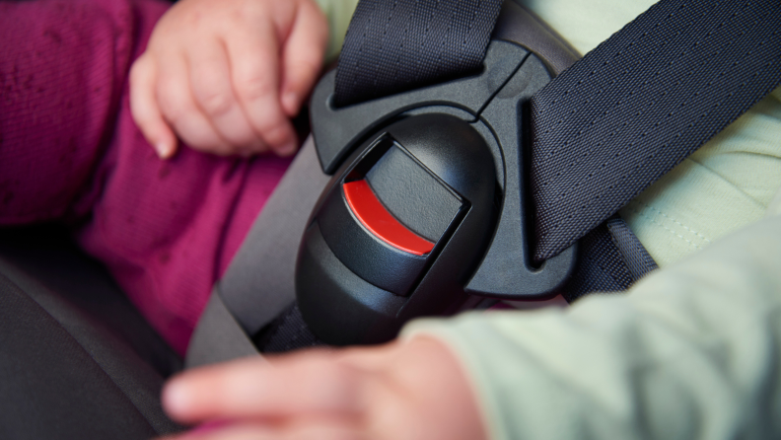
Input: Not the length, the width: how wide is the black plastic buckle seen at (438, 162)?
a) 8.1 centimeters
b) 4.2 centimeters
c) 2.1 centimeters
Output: a
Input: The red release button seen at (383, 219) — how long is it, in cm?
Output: 2.8 centimeters
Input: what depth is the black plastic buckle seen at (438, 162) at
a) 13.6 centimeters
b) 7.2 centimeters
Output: a
